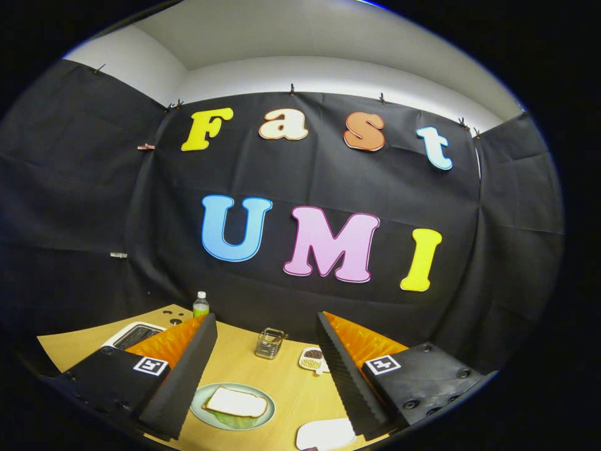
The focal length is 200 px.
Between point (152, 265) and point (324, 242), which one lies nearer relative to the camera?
point (324, 242)

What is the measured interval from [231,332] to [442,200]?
1.106m

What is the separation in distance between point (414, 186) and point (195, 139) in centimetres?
112.0

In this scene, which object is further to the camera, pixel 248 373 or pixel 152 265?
pixel 152 265

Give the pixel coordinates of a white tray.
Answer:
(324, 433)

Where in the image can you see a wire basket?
(270,342)

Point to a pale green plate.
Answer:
(268, 408)

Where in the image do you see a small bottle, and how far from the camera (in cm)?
[201,304], 61.7 cm

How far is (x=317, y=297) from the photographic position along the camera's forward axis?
0.765 meters

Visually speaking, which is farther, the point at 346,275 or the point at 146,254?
the point at 146,254

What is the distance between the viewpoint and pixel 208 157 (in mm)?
899

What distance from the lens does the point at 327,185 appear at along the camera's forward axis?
81.9cm

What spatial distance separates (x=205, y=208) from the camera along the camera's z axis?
0.864m

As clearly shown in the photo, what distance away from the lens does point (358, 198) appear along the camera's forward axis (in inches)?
31.47

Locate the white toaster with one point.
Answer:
(134, 335)

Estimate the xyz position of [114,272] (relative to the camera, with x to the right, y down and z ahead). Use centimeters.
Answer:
(-99.3, 28.9, 74.2)

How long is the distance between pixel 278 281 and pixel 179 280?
1.665 ft

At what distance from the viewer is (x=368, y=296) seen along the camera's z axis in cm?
74.6

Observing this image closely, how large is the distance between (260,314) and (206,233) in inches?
18.76

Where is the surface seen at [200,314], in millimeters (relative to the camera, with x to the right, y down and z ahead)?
(-346, 367, 604)

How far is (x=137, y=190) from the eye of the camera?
34.84 inches

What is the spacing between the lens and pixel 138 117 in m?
0.775
